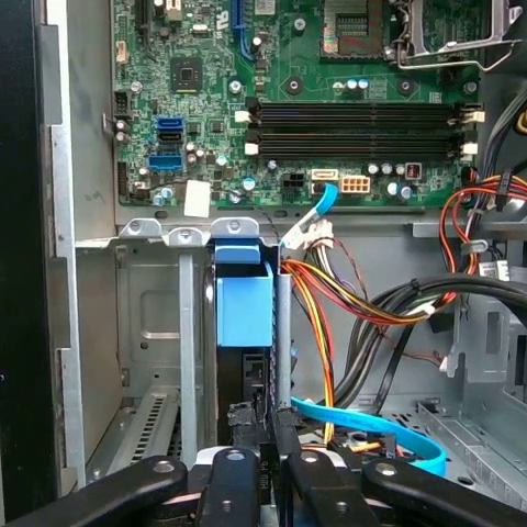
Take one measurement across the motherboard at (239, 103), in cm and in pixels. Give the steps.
Real size: about 24.0 cm
Edges: (113, 103), (475, 103)
Apparent size = 475 - 113 = 362 px
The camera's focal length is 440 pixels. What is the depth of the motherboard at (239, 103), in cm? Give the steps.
Depth = focal length * real size / apparent size = 440 * 24.0 / 362 = 29.2 cm
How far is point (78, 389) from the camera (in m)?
0.156
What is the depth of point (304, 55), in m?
0.291
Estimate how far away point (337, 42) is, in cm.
29.0
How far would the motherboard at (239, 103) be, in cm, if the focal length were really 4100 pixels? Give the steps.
Depth = focal length * real size / apparent size = 4100 * 24.0 / 362 = 271.8 cm
